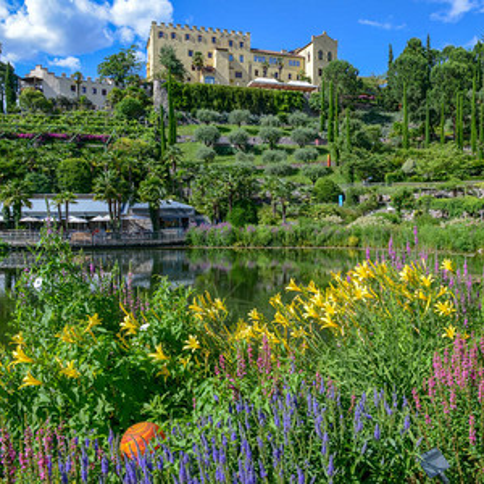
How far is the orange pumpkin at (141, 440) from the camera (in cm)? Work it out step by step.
Endpoints: (121, 454), (156, 424)
True size ≈ 29.4 cm
Size in the image = √((156 − 121)² + (454 − 424)²) = 46 px
Focal length ≈ 480 px
Distance = focal length × true size ÷ size in the image = 480 × 29.4 ÷ 46 = 306.8 cm
